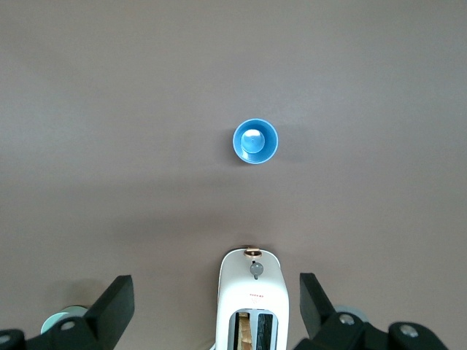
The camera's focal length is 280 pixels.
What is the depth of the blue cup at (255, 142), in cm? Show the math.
True span ≈ 9.0 cm
Endpoints: (255, 119), (255, 163)
Apparent span = 163 - 119 = 44 px
Distance = focal length * true span / apparent span = 280 * 9.0 / 44 = 57.3 cm
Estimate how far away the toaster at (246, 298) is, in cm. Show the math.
True span ≈ 13.0 cm
Endpoints: (217, 298), (287, 298)
Apparent span = 287 - 217 = 70 px
Distance = focal length * true span / apparent span = 280 * 13.0 / 70 = 52.0 cm
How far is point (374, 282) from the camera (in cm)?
66.7
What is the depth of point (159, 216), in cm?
65.4
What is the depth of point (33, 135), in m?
0.632
